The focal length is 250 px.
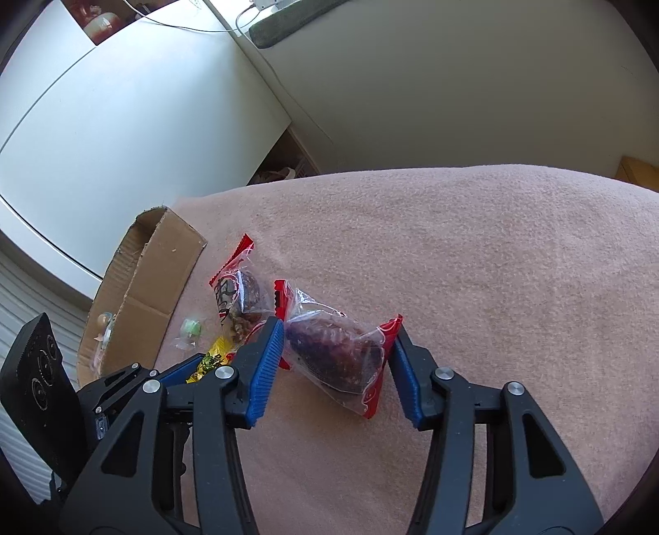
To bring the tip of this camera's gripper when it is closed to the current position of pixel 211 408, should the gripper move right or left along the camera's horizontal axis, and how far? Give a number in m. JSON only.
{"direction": "left", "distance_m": 0.034}

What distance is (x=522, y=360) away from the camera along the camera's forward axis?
9.1cm

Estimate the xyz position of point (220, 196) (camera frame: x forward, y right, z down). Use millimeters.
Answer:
(311, -146, -85)

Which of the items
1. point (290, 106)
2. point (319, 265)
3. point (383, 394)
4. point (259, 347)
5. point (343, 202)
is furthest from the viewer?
point (290, 106)

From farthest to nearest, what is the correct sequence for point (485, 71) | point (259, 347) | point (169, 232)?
point (485, 71), point (169, 232), point (259, 347)

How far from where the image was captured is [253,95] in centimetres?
53.9

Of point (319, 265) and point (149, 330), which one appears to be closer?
point (319, 265)

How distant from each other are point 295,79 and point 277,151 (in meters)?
0.28

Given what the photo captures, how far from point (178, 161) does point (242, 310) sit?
0.44 m

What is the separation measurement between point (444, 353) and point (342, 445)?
0.07 meters

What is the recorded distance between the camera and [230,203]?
286mm

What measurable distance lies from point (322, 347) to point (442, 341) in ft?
0.20

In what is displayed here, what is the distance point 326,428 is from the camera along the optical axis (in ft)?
0.39

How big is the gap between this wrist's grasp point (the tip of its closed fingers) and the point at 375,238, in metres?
0.07

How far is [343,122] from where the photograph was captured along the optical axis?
23.67 inches

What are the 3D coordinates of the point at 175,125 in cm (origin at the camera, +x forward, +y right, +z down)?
(39.4, -31.5, -27.6)

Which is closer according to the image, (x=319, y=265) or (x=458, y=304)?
(x=458, y=304)

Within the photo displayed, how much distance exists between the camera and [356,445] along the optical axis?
108 millimetres

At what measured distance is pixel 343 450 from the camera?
108mm

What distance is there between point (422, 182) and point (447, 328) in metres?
0.11

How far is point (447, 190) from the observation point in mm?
160

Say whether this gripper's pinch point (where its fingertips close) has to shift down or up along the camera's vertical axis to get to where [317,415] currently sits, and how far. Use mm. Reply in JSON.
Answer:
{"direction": "down", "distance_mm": 52}

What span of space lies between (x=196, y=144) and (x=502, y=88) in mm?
660

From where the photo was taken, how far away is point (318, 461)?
4.29 inches

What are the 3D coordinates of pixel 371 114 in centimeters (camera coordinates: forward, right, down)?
(54.5, 10.2, -36.0)

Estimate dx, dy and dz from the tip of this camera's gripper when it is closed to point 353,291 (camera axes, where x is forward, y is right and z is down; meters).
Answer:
(0.027, 0.013, -0.017)

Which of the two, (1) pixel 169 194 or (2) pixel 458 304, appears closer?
(2) pixel 458 304
